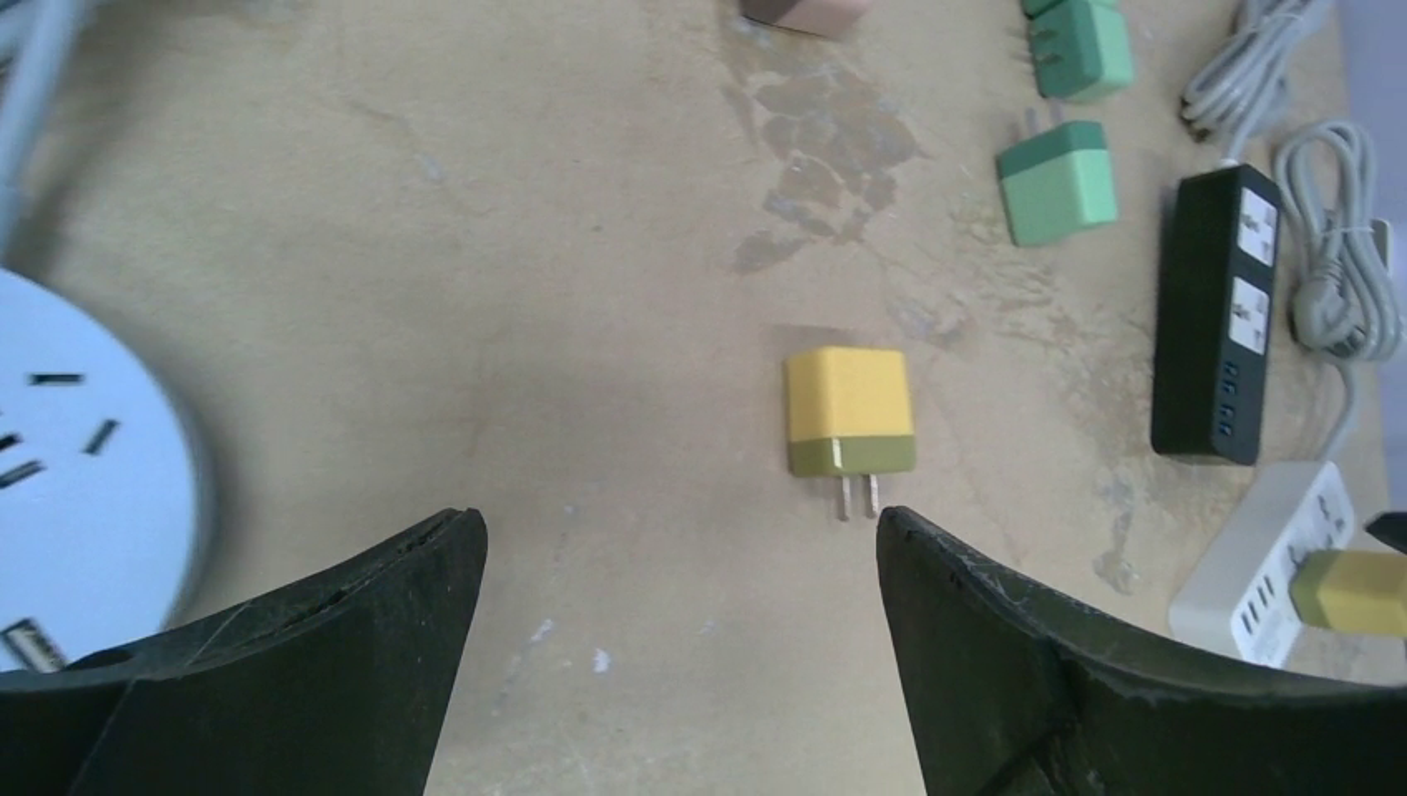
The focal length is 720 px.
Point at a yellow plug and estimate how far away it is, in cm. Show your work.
Position in the image: (1351, 581)
Endpoints: (1347, 633), (1351, 551)
Span in pixels = sqrt((1351 - 1347)^2 + (633 - 551)^2) = 82 px
Real span: about 4.2 cm
Distance from the camera = focal length * real span / span in pixels = 720 * 4.2 / 82 = 36.9 cm
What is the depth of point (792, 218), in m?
0.272
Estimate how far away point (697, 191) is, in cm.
25.2
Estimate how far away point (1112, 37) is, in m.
0.350
